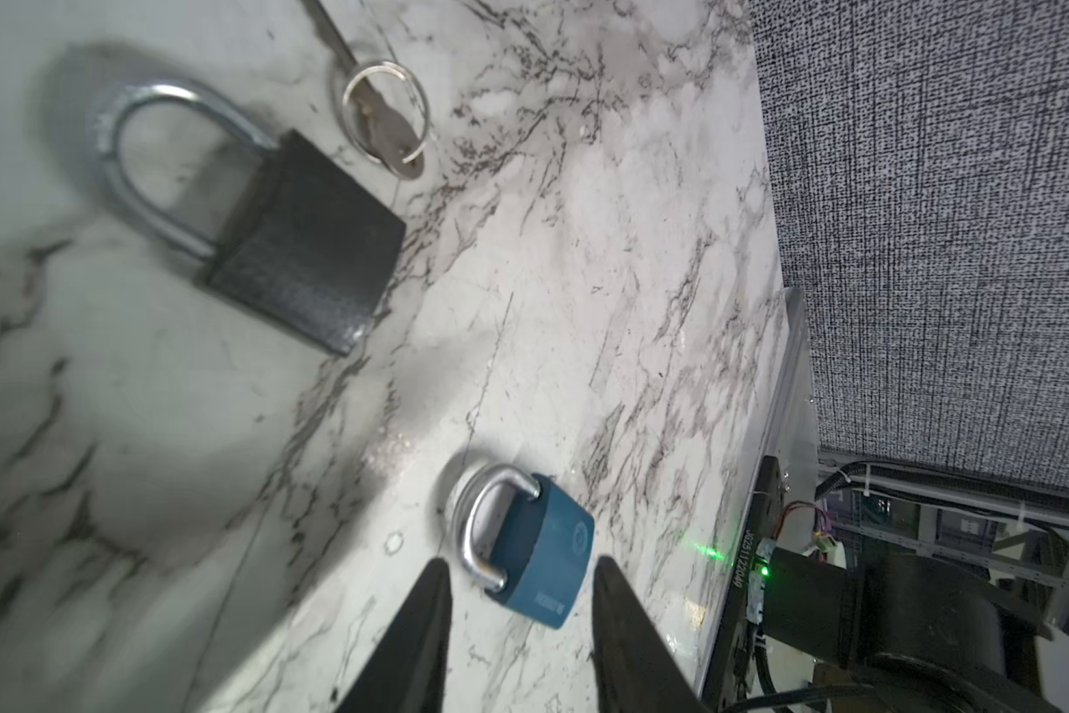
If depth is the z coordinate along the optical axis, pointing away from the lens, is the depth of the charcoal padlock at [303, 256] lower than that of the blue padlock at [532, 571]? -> yes
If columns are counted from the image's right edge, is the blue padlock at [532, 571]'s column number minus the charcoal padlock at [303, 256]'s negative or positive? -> negative
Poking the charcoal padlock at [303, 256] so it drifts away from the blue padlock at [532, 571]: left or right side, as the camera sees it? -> right
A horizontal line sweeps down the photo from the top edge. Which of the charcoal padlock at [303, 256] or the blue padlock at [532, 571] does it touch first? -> the charcoal padlock
